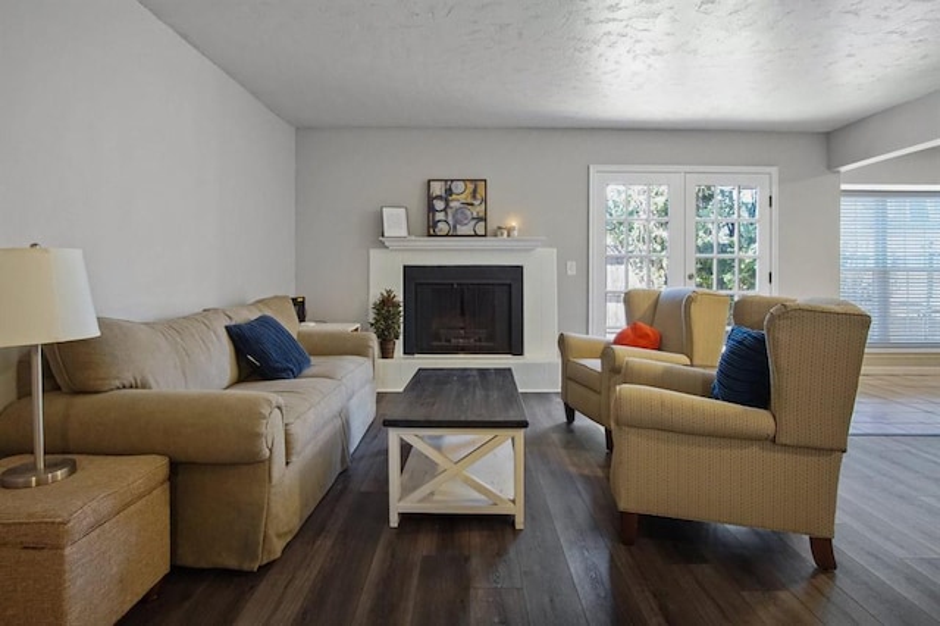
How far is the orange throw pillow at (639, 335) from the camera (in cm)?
378.5
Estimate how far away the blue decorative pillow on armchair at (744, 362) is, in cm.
218.8
